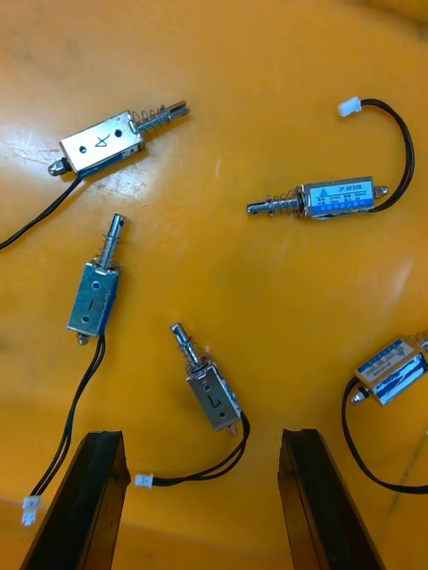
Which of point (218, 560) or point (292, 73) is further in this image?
point (218, 560)

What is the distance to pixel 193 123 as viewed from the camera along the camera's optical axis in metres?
0.15

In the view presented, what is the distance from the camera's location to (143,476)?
0.564 ft

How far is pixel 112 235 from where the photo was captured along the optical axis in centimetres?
14.6

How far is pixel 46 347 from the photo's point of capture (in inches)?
6.34

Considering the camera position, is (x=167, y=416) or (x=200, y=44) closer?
(x=200, y=44)

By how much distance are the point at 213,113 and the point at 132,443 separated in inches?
6.28

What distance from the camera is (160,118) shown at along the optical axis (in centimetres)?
14.2

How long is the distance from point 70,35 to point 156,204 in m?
0.08

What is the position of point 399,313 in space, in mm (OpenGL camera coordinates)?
(94, -18, -170)

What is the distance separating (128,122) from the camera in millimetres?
136

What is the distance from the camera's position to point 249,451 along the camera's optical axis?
177 mm

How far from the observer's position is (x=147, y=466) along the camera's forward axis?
174 millimetres

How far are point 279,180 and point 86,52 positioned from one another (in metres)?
0.10

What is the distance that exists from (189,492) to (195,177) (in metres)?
0.16

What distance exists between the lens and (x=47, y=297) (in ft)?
0.52

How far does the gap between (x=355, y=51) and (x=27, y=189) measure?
0.506ft

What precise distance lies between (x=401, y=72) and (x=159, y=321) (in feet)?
0.51

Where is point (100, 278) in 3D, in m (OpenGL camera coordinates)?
(-0.043, -0.001, -0.143)

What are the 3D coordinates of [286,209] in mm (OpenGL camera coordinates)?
(35, 29, -153)

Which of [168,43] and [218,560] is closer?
[168,43]
